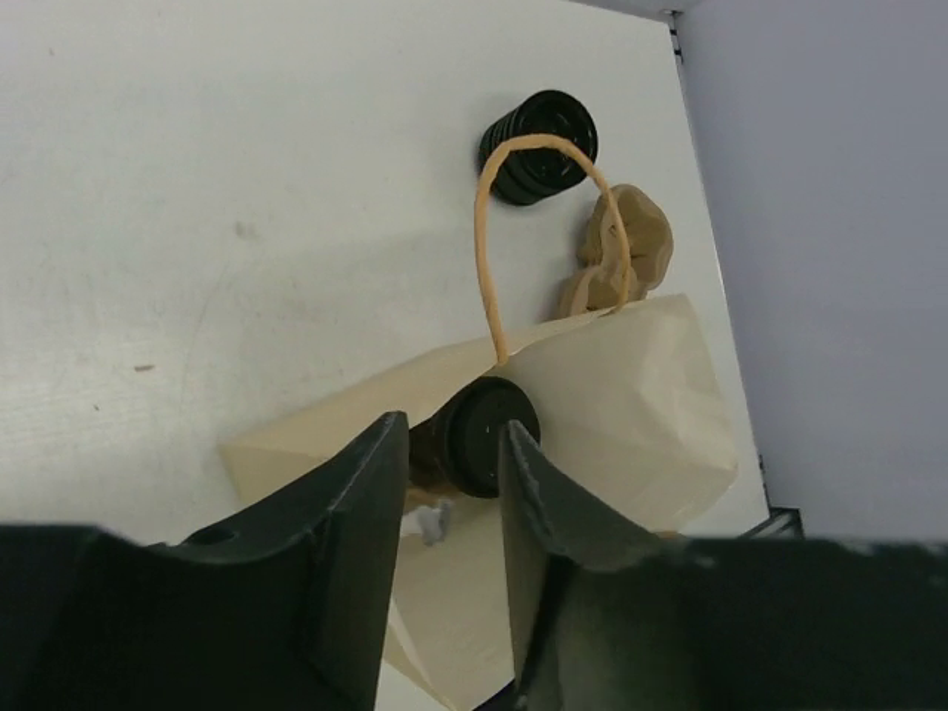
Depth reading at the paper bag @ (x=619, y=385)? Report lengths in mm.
377 millimetres.
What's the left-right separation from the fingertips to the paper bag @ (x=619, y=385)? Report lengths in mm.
Right 99 millimetres.
